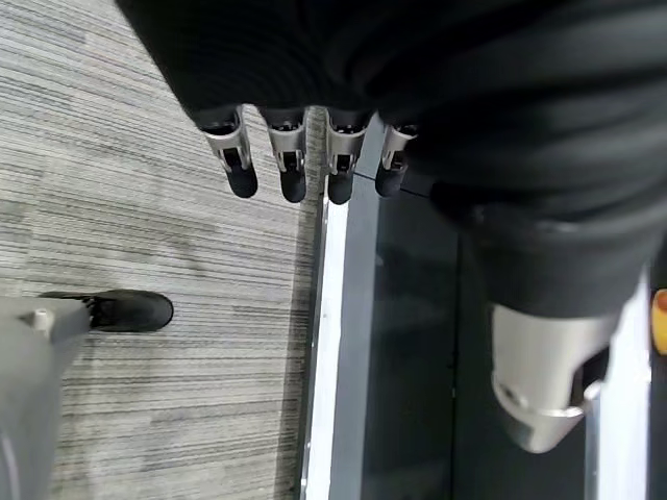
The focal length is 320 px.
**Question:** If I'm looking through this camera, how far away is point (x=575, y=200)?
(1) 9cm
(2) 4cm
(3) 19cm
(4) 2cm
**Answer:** (2) 4cm

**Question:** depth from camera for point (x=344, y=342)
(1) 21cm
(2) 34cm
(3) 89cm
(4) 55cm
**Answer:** (4) 55cm

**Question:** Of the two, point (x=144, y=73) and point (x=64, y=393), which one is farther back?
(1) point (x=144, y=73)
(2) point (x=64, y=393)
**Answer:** (1) point (x=144, y=73)

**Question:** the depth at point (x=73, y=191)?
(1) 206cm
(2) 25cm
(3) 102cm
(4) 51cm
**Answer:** (4) 51cm

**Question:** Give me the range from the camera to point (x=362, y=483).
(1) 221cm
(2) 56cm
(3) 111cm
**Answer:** (2) 56cm

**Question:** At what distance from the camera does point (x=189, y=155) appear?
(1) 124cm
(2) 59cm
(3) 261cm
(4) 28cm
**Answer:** (2) 59cm

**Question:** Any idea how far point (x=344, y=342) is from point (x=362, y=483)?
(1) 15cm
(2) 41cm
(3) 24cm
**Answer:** (3) 24cm

